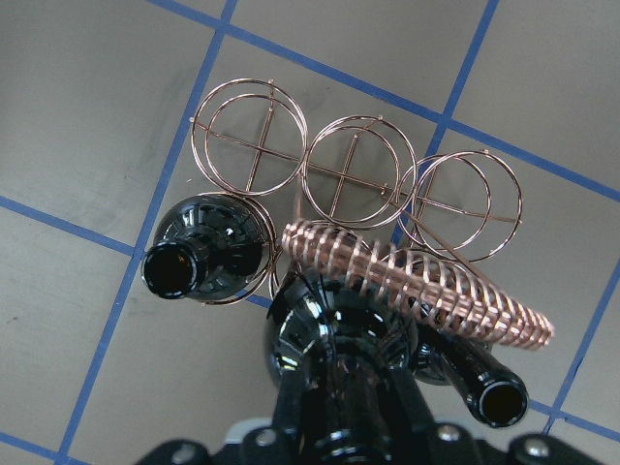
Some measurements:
If I drew a straight line from the spot at pixel <241, 160> to the spot at pixel <601, 268>, how long would it be, in centimetres? A rough figure will do.
They're about 39cm apart.
Give a pixel on the coiled handle, and its distance along the optical axis in centimetres.
<435, 285>, 15cm
Give the pixel coordinates of the held bottle.
<339, 339>
